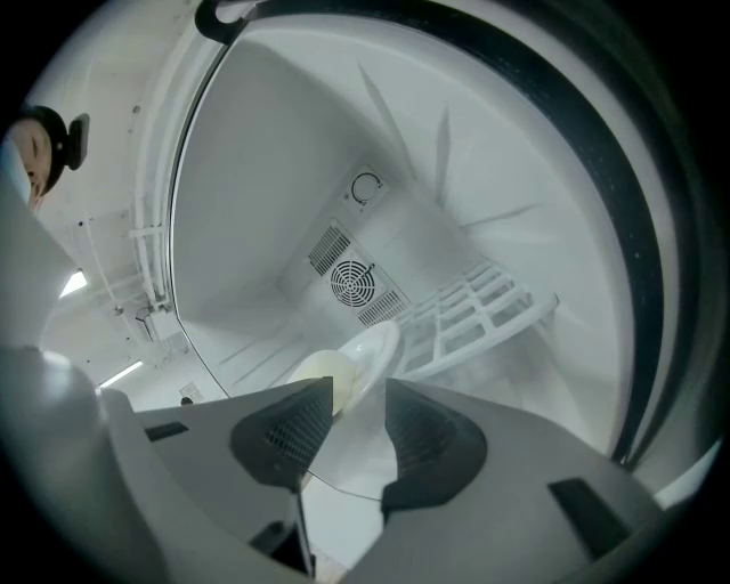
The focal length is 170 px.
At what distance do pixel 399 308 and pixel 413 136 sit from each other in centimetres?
23.0

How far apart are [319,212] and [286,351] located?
265 mm

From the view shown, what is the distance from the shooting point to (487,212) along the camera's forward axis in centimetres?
7.5

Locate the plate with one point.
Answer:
[368, 348]

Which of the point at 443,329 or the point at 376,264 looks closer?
the point at 443,329

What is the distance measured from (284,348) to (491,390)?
0.358 m

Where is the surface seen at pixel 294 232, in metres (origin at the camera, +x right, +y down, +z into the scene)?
(-0.113, -0.103, 0.273)

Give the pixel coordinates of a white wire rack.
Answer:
[479,301]

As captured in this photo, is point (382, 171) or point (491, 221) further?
point (382, 171)

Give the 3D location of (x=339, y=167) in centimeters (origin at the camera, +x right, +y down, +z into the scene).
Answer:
(-3.0, -17.3, 20.6)

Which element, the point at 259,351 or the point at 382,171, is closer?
the point at 382,171

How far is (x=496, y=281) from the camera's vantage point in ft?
0.375

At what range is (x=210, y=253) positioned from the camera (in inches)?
6.90

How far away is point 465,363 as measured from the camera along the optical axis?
251mm

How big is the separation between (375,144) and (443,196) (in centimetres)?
10.9

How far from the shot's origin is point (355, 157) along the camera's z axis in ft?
0.672

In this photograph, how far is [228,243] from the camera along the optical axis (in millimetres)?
188

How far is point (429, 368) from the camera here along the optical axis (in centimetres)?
9.5

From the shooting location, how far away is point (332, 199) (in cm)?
25.2
